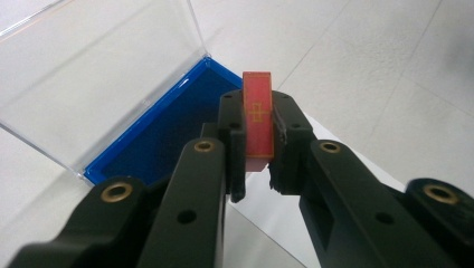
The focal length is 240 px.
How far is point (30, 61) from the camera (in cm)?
20.7
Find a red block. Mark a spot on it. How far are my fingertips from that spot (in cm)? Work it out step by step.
Where the fingertips would meet: pixel (247, 123), depth ≈ 10.8 cm
Red block: pixel (257, 79), depth ≈ 10.6 cm
Ahead = object depth - fingertip depth = 10.6 - 10.8 = -0.2 cm
Right of the fingertips ≈ 0.4 cm
Down from the fingertips ≈ -1.9 cm
Distance = √(ahead² + right² + down²) = √((-0.2)² + 0.4² + (-1.9)²) = 2.0 cm
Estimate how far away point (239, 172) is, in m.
0.089
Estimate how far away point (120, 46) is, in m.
0.225
